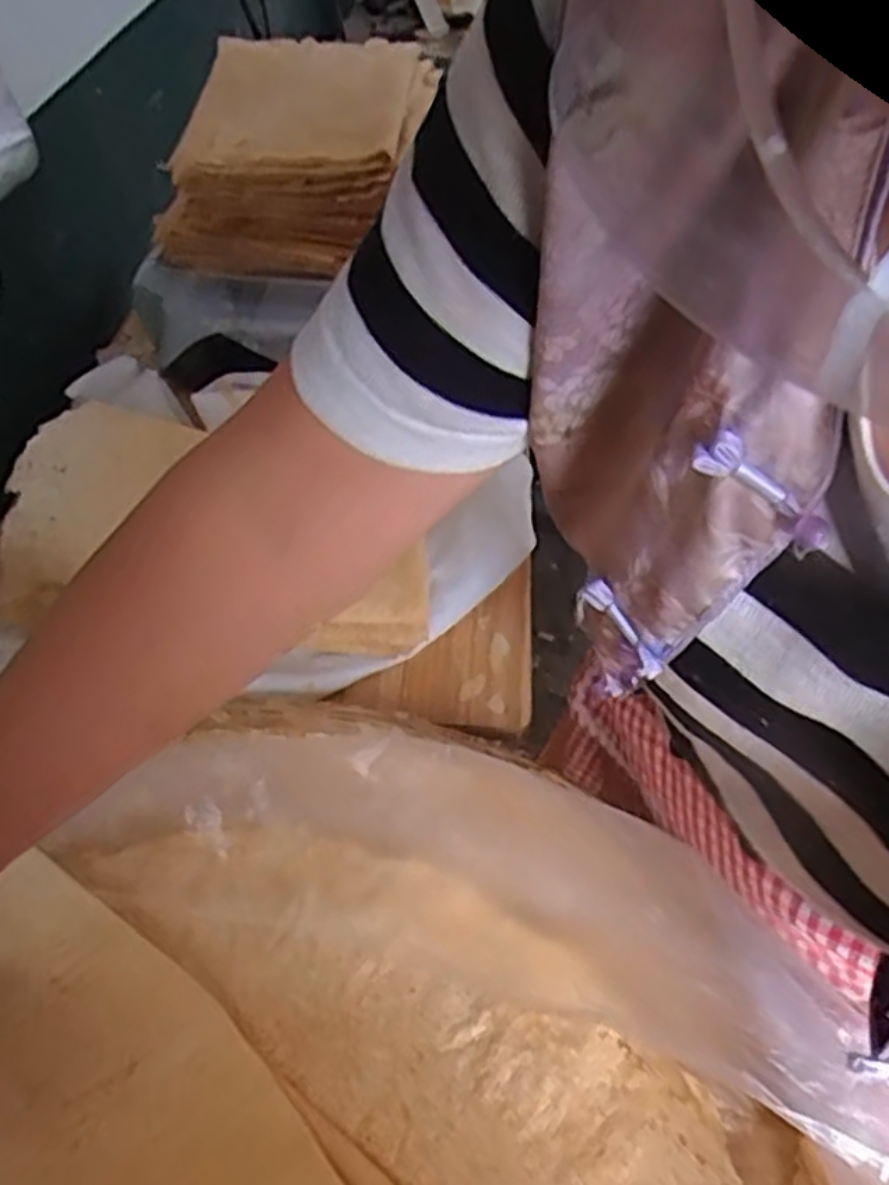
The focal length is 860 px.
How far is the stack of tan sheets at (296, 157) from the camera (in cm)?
81.9
